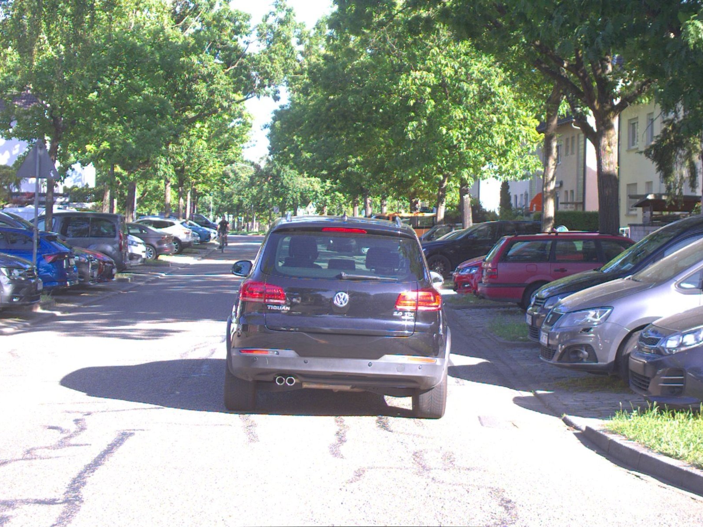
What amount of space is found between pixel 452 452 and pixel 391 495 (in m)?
2.07

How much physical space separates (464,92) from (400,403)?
45.2 metres

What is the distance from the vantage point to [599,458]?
1099 centimetres

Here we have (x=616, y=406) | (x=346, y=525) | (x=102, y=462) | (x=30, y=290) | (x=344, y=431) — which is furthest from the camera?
(x=30, y=290)

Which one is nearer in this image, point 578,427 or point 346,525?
point 346,525

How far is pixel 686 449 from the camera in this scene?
34.7 ft

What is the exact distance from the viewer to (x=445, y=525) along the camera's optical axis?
26.2ft

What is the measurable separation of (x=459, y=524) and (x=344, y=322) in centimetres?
350

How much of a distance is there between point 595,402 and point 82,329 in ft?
35.9

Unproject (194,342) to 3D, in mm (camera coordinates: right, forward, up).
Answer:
(-2071, 19886, -1039)

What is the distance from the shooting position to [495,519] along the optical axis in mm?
8246

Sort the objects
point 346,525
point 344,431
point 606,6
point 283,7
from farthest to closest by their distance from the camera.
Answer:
point 283,7 > point 606,6 > point 344,431 > point 346,525

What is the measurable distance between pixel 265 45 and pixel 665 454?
159ft

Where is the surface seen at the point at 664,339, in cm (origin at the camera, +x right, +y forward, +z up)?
(267, 1282, -65)

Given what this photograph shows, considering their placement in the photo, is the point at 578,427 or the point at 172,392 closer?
the point at 578,427

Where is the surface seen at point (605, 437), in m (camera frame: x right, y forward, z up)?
(2.00, 11.84, -1.36)

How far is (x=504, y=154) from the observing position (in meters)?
55.4

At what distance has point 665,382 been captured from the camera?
12.7 meters

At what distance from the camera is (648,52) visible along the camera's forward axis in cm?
2108

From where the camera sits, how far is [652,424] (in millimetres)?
11607

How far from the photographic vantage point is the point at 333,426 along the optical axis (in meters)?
12.1

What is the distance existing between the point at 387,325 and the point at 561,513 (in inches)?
127
